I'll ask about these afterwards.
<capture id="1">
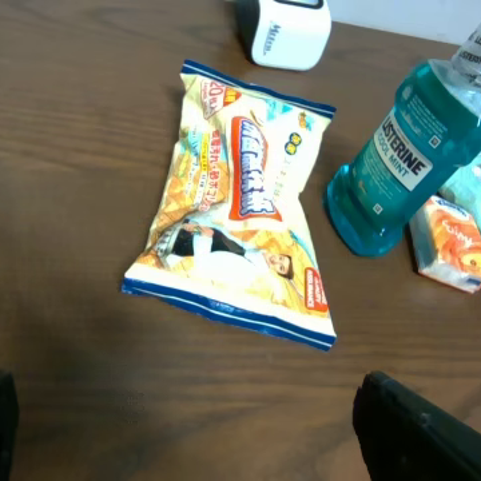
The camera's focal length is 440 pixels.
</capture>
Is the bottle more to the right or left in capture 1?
right
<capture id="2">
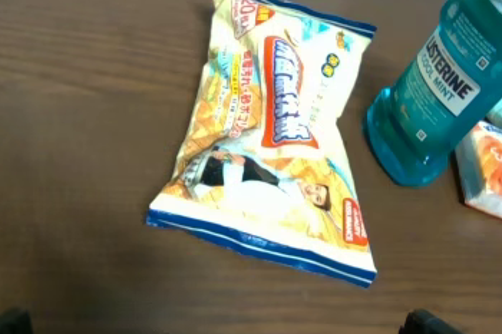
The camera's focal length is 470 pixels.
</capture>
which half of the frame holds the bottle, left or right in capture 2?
right
